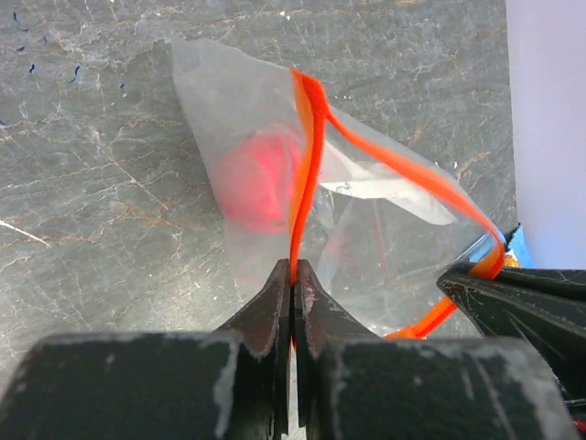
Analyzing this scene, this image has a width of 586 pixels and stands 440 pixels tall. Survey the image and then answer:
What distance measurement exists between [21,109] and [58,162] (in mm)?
41

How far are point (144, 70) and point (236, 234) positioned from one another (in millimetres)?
161

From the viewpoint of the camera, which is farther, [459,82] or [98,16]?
[459,82]

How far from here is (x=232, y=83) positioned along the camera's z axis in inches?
13.23

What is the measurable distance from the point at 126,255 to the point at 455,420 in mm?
301

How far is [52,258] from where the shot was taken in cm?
26.1

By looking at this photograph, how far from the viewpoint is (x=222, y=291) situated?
0.335 metres

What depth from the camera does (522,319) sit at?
0.177 meters

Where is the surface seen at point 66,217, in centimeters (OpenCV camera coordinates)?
(-17.4, -0.1, 26.5)

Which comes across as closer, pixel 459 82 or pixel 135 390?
pixel 135 390

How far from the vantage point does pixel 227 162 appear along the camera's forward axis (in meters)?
0.333

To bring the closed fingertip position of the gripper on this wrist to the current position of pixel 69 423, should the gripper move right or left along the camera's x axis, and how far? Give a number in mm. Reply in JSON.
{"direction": "left", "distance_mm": 16}

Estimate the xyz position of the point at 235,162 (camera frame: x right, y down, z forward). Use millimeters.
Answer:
(-59, -53, 336)

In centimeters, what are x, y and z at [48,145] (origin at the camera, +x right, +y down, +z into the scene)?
(-18.2, -5.4, 25.8)

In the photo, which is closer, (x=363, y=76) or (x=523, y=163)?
(x=363, y=76)

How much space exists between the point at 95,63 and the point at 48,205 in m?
0.114

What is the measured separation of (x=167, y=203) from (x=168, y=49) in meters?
0.132

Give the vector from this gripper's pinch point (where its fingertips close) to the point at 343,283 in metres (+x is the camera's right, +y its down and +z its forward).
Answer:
(0.055, 0.056, 0.270)

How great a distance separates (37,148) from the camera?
0.255 meters

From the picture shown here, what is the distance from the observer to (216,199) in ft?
1.083

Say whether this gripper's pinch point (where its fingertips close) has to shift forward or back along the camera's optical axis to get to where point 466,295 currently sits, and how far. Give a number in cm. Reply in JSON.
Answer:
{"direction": "forward", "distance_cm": 4.9}

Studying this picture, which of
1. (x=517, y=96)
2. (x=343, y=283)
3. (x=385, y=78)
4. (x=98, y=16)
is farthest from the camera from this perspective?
(x=517, y=96)

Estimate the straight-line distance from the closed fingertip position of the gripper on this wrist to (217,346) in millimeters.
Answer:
116

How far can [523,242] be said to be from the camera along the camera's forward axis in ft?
2.132

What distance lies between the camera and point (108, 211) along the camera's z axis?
11.05 inches

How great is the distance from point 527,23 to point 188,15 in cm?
60.9

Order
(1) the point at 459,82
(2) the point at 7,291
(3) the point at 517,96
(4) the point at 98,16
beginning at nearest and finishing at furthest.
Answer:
(2) the point at 7,291 < (4) the point at 98,16 < (1) the point at 459,82 < (3) the point at 517,96
